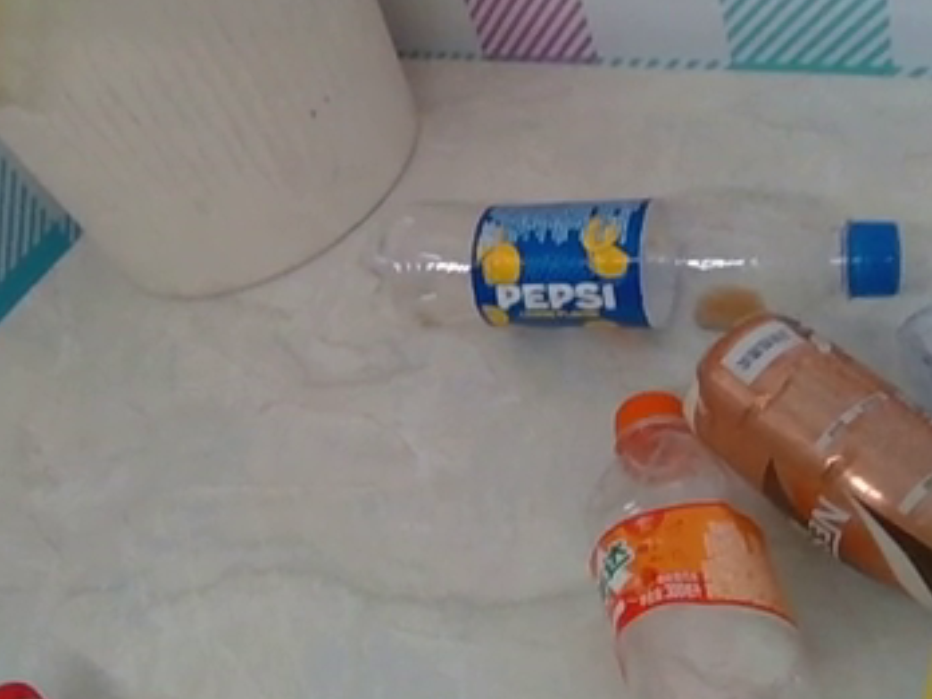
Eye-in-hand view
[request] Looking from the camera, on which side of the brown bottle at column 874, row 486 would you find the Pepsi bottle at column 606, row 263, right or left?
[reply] left
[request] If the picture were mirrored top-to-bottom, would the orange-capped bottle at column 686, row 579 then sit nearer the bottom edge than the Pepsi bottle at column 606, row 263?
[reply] no
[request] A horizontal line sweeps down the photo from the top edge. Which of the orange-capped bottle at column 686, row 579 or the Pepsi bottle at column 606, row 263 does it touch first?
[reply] the Pepsi bottle
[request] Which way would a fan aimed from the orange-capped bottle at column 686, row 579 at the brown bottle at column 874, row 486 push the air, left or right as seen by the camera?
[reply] right
